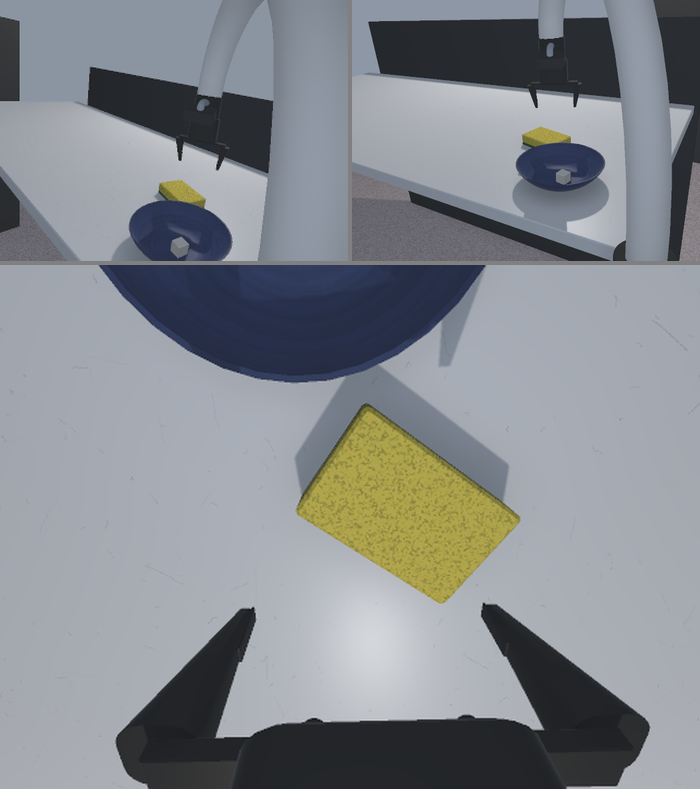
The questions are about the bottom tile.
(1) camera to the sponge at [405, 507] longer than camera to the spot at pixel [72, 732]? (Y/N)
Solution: N.
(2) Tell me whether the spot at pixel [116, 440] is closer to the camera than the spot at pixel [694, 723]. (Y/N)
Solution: Y.
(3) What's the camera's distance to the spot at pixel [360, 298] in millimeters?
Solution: 184 millimetres.
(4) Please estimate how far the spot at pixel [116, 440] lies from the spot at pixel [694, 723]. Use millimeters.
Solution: 481 millimetres.
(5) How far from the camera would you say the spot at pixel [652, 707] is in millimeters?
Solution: 300 millimetres.
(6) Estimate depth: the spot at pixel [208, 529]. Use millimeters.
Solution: 242 millimetres.
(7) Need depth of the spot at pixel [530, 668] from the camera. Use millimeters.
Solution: 113 millimetres.
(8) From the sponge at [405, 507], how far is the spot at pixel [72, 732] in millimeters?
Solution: 337 millimetres.
